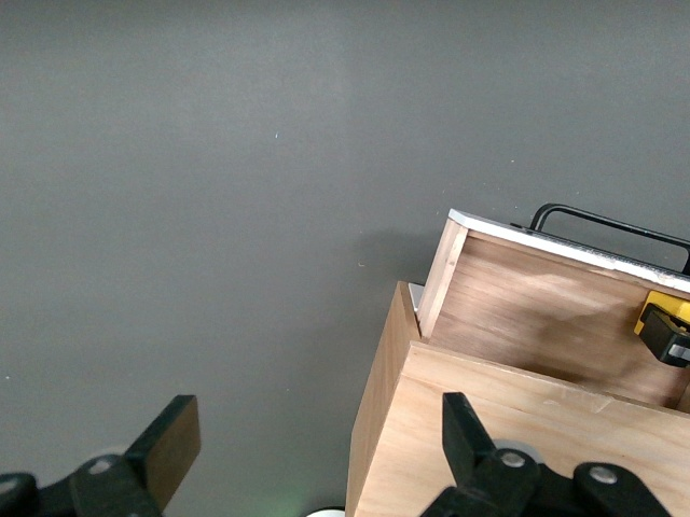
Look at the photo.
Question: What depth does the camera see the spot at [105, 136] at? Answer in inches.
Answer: The distance from the camera to the spot at [105, 136] is 21.9in.

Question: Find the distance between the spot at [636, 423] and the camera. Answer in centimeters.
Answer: Along the camera's viewing axis, the spot at [636, 423] is 38.1cm out.

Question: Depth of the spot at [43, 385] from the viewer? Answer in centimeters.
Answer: The range from the camera to the spot at [43, 385] is 65.5cm.

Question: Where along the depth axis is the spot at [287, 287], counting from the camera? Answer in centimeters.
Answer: The camera sees the spot at [287, 287] at a depth of 59.2cm.

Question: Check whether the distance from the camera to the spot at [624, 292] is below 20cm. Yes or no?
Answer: no

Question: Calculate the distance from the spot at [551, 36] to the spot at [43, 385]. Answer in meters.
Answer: A straight line from the spot at [551, 36] to the spot at [43, 385] would be 0.877m long.

